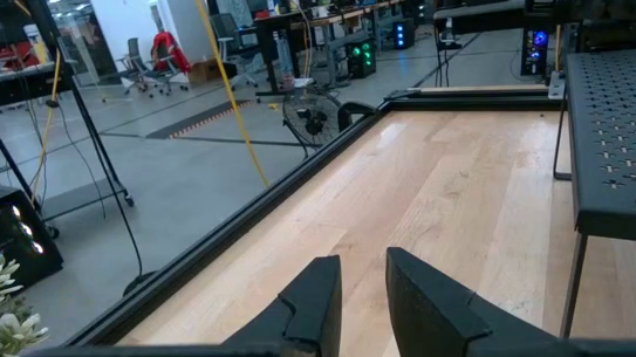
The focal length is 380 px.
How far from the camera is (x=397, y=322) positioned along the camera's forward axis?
0.089 meters

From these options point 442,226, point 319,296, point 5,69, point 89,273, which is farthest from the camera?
point 5,69

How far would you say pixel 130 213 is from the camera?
2.516 m

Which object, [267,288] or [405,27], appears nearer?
[267,288]

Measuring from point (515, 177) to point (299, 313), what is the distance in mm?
466

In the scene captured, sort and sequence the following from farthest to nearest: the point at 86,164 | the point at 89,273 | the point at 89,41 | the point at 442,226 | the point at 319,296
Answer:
the point at 89,41
the point at 86,164
the point at 89,273
the point at 442,226
the point at 319,296

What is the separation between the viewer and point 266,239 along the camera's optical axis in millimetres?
430

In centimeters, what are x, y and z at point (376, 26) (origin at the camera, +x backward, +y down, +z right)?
(-527.5, -209.0, 80.8)

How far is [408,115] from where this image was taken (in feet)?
2.451

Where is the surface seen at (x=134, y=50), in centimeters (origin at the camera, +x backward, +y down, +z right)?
(-555.6, -184.3, -265.7)

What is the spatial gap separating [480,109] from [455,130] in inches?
4.03

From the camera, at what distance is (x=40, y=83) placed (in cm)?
220.6

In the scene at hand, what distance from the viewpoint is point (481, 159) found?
0.519 metres

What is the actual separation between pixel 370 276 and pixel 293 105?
7.835 ft

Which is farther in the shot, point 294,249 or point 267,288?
point 294,249

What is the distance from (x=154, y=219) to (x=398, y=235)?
2.294 m

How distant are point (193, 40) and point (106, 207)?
3952mm

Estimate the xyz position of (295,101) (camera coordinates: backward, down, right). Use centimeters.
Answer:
(-269.8, -54.2, -15.5)

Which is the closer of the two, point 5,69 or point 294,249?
point 294,249

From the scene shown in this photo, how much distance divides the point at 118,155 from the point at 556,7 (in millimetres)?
3971

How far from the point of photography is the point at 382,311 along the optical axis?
0.992ft

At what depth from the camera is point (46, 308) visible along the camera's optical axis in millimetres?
1759

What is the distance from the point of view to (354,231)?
41.6cm
